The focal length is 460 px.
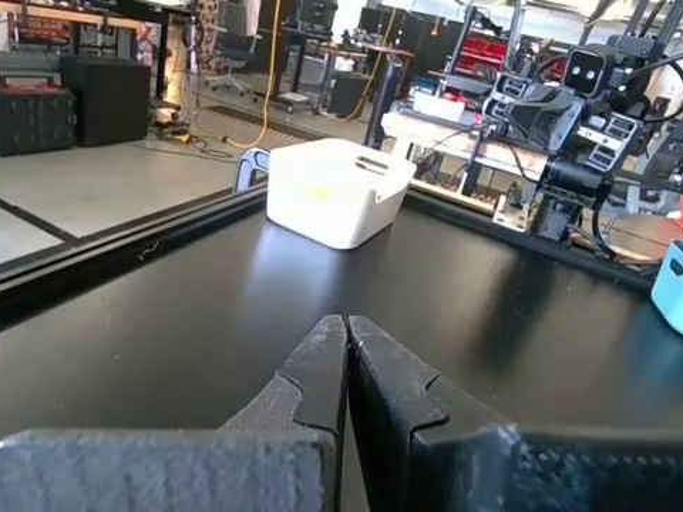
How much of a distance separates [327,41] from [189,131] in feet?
7.599

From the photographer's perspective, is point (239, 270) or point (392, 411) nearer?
point (392, 411)

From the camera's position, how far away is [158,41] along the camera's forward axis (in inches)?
159.30

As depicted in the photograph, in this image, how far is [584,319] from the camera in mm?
531

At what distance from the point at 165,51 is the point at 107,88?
3.645 ft

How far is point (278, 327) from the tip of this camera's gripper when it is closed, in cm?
27.7

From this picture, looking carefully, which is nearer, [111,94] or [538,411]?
[538,411]

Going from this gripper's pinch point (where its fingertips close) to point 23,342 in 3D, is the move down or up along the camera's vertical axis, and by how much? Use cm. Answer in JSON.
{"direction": "down", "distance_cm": 3.8}

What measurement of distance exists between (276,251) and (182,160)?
3247 millimetres

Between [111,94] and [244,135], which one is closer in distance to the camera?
[111,94]

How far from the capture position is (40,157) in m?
2.841

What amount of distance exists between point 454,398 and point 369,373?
0.017 m

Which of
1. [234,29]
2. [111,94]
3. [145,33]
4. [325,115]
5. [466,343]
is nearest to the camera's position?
[466,343]

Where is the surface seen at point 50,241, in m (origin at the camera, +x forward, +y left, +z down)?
(1.998, 1.329, -0.068)

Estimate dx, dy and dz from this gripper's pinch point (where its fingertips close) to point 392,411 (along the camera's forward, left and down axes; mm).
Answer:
(-42, -5, 3)

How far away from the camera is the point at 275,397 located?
0.217 feet

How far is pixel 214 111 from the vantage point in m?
4.892

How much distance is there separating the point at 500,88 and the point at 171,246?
0.451 m

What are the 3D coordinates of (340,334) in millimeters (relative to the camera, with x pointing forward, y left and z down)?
(92, 0, 16)

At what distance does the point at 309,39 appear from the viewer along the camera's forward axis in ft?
17.994

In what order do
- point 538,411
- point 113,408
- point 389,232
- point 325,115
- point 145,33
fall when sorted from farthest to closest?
1. point 325,115
2. point 145,33
3. point 389,232
4. point 538,411
5. point 113,408

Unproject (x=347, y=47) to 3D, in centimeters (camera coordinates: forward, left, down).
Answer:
(540.2, -6.3, -243.4)

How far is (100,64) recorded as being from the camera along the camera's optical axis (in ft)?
10.121

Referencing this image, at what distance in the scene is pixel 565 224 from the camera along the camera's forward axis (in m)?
0.694

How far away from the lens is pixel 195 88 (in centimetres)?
496.6

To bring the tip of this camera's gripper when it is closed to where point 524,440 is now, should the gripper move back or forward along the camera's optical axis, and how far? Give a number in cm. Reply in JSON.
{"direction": "back", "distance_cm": 7.3}

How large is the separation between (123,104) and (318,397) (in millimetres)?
3881
